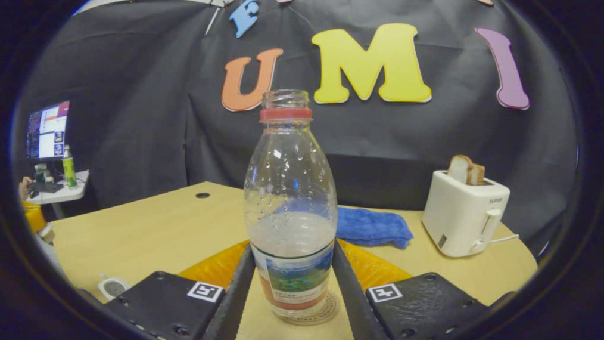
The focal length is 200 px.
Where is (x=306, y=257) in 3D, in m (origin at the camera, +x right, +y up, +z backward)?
(0.003, -0.055, -0.095)

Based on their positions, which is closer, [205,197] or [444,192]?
[444,192]

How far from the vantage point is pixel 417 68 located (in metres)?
0.369

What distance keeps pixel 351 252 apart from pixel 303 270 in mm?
37

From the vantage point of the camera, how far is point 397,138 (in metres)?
0.439

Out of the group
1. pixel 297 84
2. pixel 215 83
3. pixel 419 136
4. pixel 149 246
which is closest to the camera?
pixel 149 246

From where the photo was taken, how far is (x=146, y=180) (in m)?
0.779

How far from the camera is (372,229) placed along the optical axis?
0.375 m

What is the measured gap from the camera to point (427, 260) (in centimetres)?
26.2

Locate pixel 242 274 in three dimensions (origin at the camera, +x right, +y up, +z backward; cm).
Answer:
(-3.3, -6.9, -9.0)

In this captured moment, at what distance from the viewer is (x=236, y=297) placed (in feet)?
0.230

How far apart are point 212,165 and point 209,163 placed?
2.8cm

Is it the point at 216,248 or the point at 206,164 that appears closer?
the point at 216,248

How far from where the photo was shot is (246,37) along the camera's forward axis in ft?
2.211

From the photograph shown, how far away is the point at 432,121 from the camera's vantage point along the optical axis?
38.2 cm

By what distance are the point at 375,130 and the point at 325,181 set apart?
16.64 inches

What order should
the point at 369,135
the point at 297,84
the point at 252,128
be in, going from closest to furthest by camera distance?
1. the point at 369,135
2. the point at 297,84
3. the point at 252,128

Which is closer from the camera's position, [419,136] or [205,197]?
[419,136]

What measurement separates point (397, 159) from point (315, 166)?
1.390 ft

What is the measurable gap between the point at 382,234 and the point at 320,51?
62.0cm

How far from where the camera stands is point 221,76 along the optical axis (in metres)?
0.753

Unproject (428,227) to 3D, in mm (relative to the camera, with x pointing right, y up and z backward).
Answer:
(299, -160, -361)

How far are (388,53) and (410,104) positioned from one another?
18.3cm
